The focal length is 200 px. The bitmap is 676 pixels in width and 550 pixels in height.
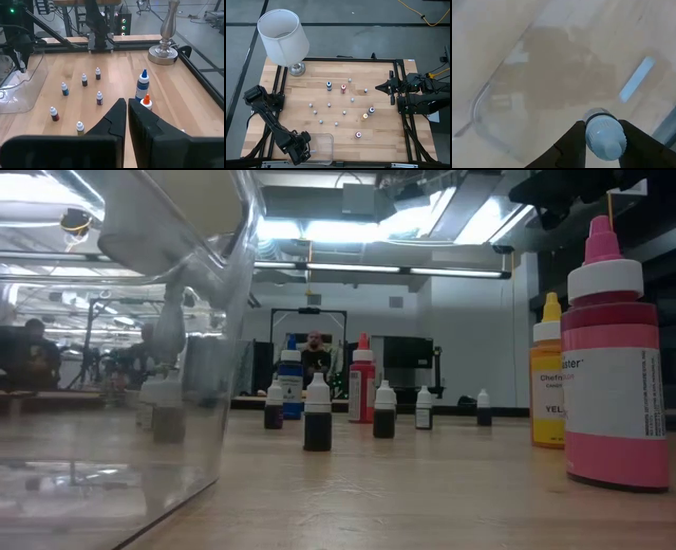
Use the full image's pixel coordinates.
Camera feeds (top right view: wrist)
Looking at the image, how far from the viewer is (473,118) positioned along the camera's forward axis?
0.481ft

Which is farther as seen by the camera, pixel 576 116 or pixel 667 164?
pixel 576 116

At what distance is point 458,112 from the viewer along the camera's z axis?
0.145 meters

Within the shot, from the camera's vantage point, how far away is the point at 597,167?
0.164 m

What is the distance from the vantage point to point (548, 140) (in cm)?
15.6

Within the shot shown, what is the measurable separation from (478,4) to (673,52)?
0.146 meters

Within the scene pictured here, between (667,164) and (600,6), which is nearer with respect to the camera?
(667,164)

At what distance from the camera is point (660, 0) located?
14.4 centimetres

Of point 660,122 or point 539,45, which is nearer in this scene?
point 539,45

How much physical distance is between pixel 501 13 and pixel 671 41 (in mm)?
126

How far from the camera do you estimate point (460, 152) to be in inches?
5.92

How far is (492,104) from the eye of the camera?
0.479 ft

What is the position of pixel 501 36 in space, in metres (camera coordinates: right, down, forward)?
(-0.042, -0.032, 0.138)

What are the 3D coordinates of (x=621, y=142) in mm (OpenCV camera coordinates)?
(23, 23, 77)

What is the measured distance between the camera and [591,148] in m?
0.081

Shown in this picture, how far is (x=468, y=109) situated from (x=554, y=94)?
2.45 inches

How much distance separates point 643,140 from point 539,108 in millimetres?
91
